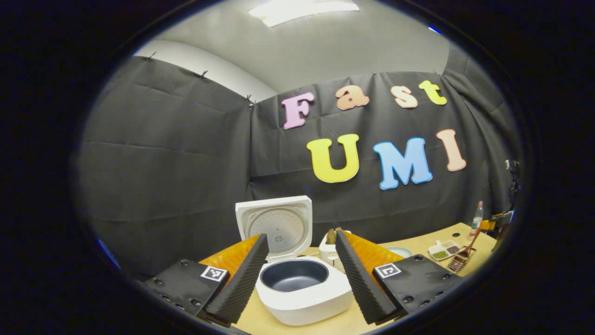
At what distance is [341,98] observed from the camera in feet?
3.276

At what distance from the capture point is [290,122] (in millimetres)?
1190

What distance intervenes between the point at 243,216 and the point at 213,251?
69.1 centimetres

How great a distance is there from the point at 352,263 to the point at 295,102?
135.1cm

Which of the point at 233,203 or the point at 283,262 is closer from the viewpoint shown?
the point at 283,262

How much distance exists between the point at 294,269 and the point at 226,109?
4.506 ft

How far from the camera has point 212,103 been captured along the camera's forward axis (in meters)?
0.957

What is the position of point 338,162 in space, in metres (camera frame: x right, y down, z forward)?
(0.264, -0.048, 0.952)

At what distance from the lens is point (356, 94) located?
0.937 m

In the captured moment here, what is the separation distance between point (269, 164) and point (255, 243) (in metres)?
1.094

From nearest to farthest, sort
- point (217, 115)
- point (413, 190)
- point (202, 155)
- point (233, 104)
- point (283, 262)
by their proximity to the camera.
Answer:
point (283, 262), point (413, 190), point (202, 155), point (217, 115), point (233, 104)

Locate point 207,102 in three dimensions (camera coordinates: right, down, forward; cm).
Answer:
(-72.0, -60.2, 90.5)

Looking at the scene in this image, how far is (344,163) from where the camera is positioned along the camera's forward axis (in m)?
0.932

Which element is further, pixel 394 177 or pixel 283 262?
pixel 394 177

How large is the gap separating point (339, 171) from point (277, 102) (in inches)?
38.01

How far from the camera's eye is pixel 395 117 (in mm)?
786

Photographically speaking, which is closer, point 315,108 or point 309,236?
point 309,236

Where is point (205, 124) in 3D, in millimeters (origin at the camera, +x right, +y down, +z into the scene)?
(-681, -368, 895)

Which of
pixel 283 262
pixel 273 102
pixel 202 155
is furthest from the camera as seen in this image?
pixel 273 102

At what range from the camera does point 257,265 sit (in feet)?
0.323

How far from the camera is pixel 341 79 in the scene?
1.030 metres

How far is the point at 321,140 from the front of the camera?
1025 millimetres

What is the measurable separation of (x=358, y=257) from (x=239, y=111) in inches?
59.54
